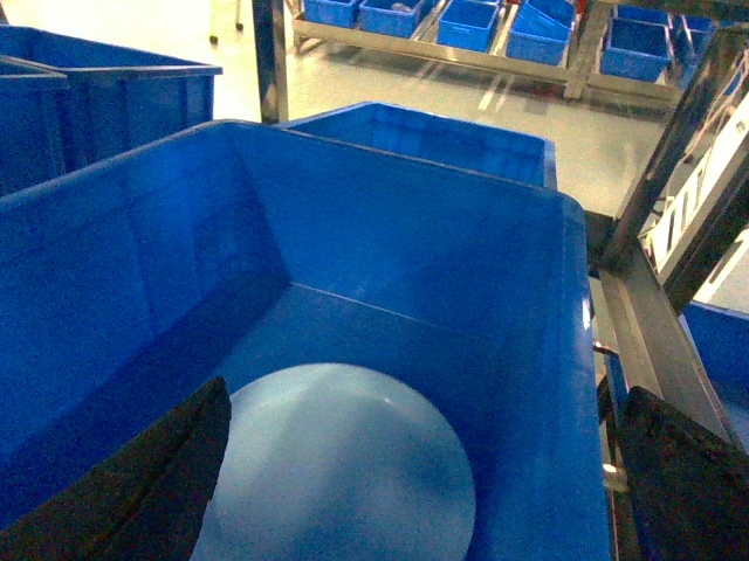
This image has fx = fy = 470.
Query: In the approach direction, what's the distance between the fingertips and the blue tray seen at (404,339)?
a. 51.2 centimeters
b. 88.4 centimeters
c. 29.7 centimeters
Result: c
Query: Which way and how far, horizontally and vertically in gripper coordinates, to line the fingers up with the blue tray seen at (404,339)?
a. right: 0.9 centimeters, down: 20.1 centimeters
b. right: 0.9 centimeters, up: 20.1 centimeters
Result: a
